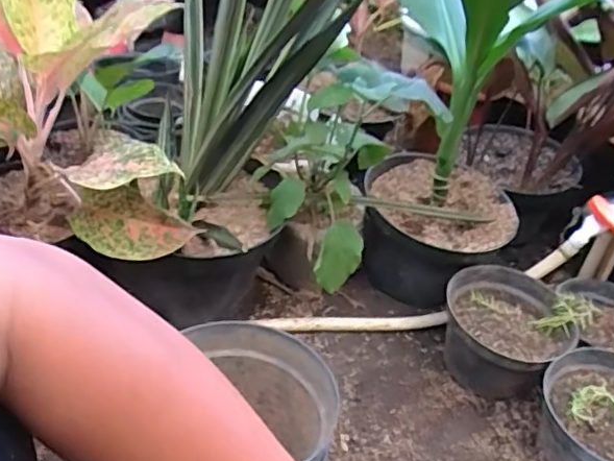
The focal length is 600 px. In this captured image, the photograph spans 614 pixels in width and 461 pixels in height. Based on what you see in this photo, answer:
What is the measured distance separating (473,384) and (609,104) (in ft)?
1.601

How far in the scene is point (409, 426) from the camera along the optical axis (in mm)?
800

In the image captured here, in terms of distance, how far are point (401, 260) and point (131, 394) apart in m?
0.693

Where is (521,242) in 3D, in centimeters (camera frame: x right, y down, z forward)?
(38.7, 2.2, 109.9)

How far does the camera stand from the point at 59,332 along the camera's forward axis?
0.252 meters

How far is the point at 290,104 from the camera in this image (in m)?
1.063

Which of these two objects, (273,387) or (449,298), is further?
(449,298)

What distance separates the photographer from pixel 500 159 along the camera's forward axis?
1.101 m

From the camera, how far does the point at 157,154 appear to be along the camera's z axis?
66.2cm

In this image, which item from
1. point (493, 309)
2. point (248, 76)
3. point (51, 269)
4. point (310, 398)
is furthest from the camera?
point (493, 309)

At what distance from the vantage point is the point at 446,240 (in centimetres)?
89.4

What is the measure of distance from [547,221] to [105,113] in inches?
30.46

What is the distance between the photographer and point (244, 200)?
842 millimetres

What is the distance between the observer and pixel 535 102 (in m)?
0.968

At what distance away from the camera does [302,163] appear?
940mm

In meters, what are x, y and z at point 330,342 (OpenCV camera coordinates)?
(0.034, 0.163, 0.876)

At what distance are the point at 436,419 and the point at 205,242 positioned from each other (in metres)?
0.390

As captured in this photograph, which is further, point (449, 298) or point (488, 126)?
point (488, 126)

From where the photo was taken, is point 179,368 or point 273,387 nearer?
point 179,368

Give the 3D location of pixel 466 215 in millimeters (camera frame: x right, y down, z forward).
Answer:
(242, -23, 924)

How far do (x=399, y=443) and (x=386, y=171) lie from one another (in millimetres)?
429

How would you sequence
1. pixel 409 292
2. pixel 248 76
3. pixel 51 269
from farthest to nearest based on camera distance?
pixel 409 292
pixel 248 76
pixel 51 269

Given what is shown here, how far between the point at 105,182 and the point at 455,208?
54.0 centimetres
